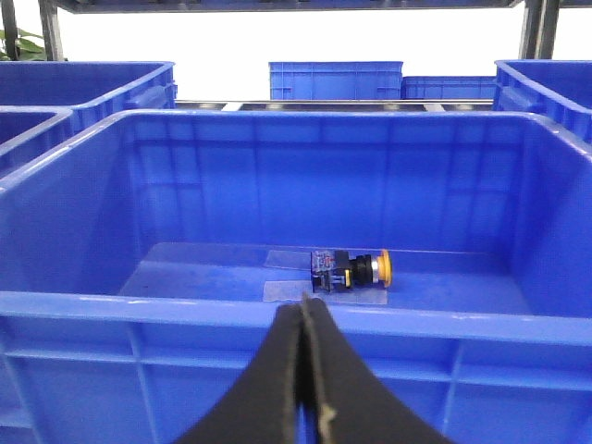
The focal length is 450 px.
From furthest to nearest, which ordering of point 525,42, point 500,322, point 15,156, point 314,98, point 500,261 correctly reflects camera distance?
point 525,42, point 314,98, point 500,261, point 15,156, point 500,322

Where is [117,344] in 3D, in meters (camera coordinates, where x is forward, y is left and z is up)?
(0.203, 0.078, -0.059)

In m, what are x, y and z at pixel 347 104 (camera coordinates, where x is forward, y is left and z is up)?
(1.151, -0.137, 0.269)

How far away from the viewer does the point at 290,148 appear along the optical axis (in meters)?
0.483

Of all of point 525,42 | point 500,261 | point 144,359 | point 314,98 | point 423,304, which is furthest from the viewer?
point 525,42

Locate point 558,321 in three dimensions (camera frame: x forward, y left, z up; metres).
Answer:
(0.181, -0.105, -0.043)

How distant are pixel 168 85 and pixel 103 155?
0.358 metres

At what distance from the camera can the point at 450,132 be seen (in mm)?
462

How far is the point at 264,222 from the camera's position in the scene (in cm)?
52.7

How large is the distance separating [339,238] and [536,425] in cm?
33.1

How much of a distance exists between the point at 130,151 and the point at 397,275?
31.3 centimetres

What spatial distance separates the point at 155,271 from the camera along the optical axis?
0.499 meters

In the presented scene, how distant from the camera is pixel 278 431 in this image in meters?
0.064

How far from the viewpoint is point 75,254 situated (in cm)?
38.8

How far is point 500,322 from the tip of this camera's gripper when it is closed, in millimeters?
104

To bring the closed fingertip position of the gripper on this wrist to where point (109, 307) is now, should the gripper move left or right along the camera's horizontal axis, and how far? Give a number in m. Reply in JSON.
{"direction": "left", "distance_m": 0.080}

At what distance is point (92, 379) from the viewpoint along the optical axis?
216mm

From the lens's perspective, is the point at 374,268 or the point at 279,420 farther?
the point at 374,268

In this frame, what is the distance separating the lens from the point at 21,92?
0.835 m

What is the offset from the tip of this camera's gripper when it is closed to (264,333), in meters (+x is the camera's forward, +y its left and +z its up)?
(0.077, 0.015, -0.020)

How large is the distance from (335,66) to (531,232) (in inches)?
46.45

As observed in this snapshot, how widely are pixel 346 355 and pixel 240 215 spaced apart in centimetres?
44.6

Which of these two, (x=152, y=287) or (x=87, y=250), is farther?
(x=152, y=287)

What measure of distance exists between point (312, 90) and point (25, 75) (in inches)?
35.84

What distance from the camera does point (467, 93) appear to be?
1832mm

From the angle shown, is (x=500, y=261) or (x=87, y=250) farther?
(x=500, y=261)

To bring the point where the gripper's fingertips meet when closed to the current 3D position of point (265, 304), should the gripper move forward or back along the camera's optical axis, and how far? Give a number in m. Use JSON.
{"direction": "forward", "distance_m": 0.077}
